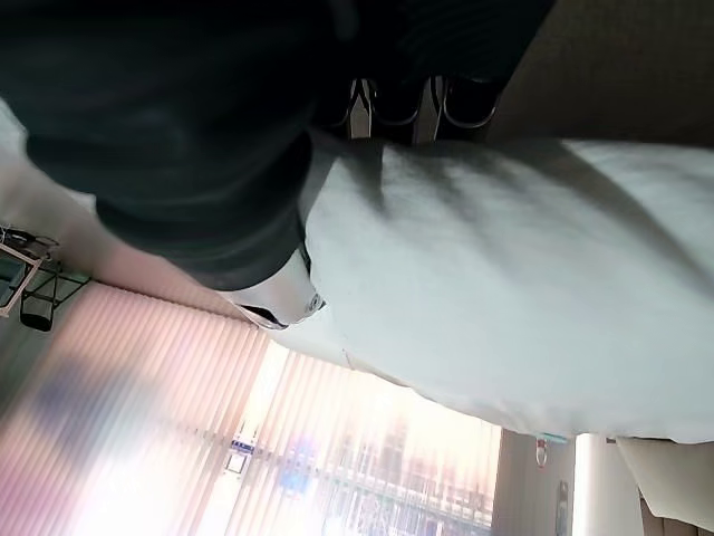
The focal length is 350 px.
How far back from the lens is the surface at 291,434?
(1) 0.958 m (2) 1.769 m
2
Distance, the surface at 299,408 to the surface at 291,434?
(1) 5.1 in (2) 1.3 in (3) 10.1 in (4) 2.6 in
1
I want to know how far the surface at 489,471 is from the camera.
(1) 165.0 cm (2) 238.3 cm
1
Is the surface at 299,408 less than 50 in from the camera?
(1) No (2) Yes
1
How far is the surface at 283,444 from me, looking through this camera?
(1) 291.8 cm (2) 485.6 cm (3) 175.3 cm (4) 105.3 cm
3
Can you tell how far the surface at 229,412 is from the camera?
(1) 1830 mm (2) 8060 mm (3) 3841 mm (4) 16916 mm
1
